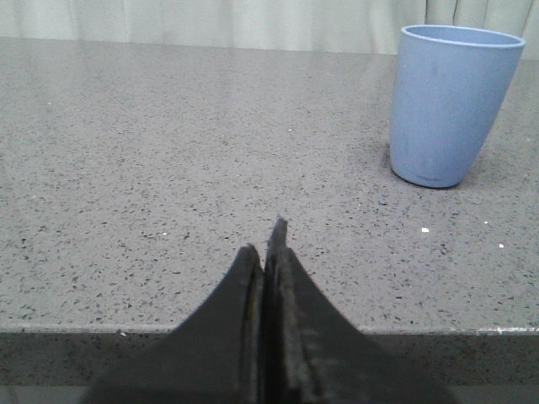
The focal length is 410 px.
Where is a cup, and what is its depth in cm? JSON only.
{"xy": [456, 71], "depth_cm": 25.6}
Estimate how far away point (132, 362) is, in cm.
6.3
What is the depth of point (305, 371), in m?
0.064
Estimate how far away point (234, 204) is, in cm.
27.6
